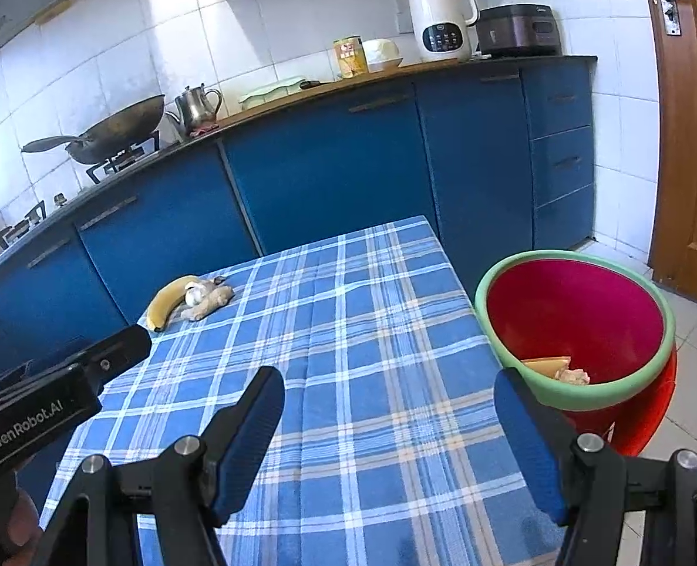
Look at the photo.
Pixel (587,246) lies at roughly 125 cm from the camera.
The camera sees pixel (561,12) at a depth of 88 cm.
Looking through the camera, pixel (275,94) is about 103 cm away.
